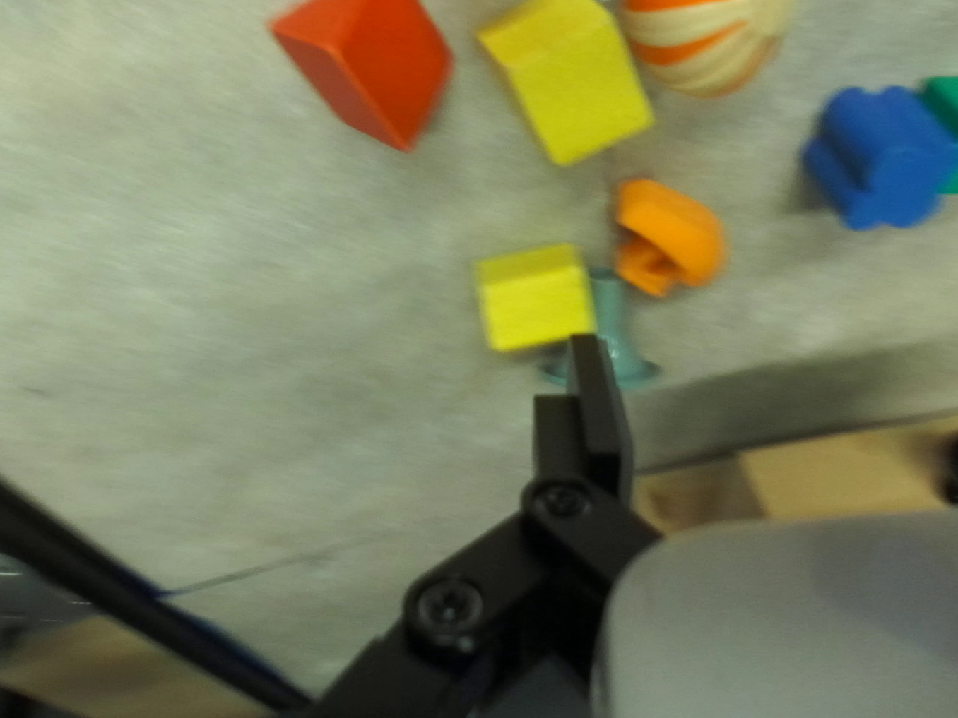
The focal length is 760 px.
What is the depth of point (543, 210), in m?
0.300
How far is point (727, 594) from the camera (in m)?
0.073
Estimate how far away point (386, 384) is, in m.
0.362
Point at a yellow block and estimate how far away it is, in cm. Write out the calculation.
Position in the image: (554, 41)
Edge pixels: (529, 0), (613, 143)
Size in pixels = √((613 − 529)² + (143 − 0)²) = 166 px
Real size ≈ 4.9 cm
Distance = focal length × real size / size in pixels = 760 × 4.9 / 166 = 22.4 cm
